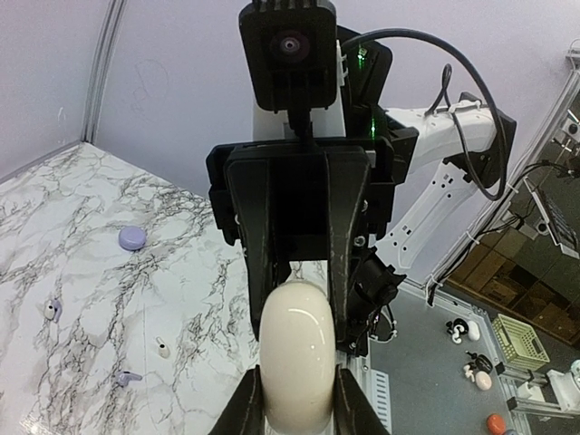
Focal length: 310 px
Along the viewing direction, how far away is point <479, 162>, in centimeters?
38.2 cm
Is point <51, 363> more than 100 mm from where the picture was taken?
yes
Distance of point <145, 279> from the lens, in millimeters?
433 mm
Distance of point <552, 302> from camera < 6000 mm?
yes
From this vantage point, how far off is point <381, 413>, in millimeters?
411 mm
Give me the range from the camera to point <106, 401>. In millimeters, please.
265 mm
